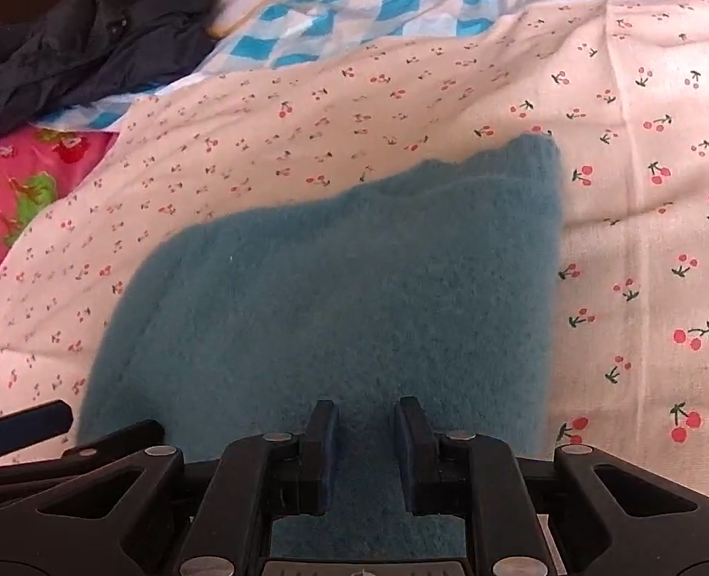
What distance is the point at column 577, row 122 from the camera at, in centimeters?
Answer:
It's 29.2 centimeters away.
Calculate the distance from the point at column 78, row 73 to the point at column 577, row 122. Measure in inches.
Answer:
Roughly 25.8 inches in a straight line.
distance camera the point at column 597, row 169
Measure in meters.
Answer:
About 0.270 meters.
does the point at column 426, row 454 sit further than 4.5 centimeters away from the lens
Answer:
yep
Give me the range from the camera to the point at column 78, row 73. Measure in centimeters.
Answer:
63.3 centimeters, roughly.
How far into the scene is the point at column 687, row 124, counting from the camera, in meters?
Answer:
The point at column 687, row 124 sits about 0.261 meters away.
